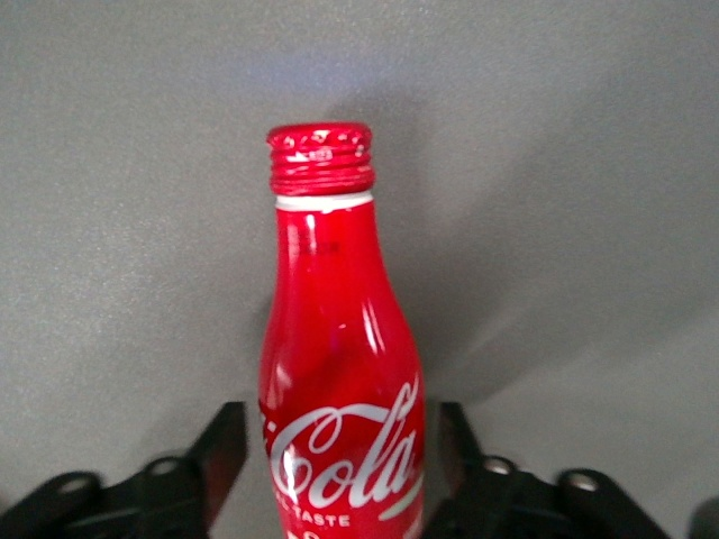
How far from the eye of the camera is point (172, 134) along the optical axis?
13.9 centimetres

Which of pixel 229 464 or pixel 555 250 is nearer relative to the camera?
pixel 229 464

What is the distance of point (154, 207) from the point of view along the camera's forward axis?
0.14 m

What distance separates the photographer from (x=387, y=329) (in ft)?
0.36

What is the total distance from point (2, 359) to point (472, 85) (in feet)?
0.63

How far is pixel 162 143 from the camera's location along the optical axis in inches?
5.49

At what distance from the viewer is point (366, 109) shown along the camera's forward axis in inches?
5.45

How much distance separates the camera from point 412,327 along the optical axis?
160 mm

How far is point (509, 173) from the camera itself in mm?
146

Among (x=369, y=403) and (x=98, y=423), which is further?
(x=98, y=423)

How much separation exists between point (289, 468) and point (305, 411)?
1.8cm

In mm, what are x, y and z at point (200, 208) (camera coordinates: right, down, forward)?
(-55, -21, 146)

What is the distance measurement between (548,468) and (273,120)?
0.17m

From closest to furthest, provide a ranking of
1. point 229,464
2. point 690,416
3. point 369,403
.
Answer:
point 369,403
point 229,464
point 690,416

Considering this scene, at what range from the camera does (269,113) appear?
0.453ft

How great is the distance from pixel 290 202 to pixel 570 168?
0.319ft

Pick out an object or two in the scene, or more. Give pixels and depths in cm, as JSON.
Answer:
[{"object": "bottle", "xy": [337, 336], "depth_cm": 10.6}]

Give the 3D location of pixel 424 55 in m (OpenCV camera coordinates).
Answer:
(0.019, -0.067, 0.135)
